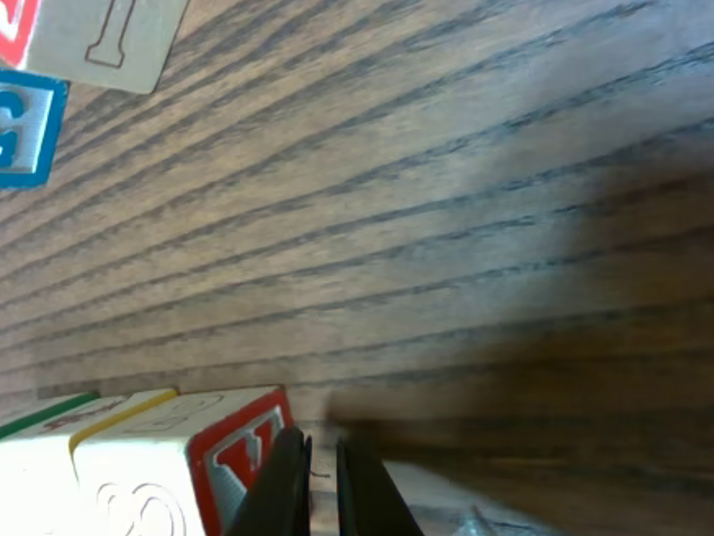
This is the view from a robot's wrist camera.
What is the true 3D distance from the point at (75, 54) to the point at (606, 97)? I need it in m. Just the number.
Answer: 0.092
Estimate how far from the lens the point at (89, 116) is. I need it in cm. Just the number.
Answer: 12.9
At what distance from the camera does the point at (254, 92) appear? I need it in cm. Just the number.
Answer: 10.6
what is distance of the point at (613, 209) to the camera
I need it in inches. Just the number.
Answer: 3.2
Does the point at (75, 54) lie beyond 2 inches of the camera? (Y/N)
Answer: Y
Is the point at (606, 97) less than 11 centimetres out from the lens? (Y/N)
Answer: Y
